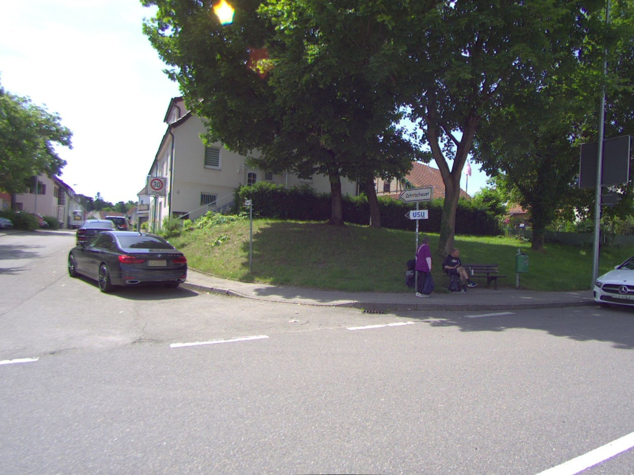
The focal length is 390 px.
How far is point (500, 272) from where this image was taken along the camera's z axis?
11.8 metres

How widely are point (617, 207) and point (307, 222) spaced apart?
672 inches

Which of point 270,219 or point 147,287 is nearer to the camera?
point 147,287

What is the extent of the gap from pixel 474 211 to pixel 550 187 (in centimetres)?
744

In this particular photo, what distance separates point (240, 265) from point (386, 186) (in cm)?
3838

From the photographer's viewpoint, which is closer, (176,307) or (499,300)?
(176,307)

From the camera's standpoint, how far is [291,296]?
10.0 meters

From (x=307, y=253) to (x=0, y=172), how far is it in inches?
1251

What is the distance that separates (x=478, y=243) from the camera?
1914 centimetres

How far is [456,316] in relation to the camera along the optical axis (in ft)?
26.1

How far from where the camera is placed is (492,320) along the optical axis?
7582 millimetres

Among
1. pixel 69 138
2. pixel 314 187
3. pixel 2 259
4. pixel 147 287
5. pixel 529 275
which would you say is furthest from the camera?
pixel 69 138

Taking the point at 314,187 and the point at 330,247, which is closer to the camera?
the point at 330,247

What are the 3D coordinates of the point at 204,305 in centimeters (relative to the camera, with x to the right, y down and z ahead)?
(-244, 144, 870)

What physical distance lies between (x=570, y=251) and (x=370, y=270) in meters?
13.3

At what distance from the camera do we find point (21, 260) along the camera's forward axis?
1470cm

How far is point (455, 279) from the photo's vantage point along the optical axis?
446 inches

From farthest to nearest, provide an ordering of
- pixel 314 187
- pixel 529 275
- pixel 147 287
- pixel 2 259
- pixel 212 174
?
pixel 314 187, pixel 212 174, pixel 2 259, pixel 529 275, pixel 147 287

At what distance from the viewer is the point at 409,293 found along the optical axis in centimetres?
1024

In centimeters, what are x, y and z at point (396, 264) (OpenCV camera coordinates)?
(278, 91, 1342)

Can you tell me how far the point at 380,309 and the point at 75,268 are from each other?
9.31 m

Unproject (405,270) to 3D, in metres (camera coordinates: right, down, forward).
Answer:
(2.52, 0.89, 10.93)

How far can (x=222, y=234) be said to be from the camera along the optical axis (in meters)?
17.5
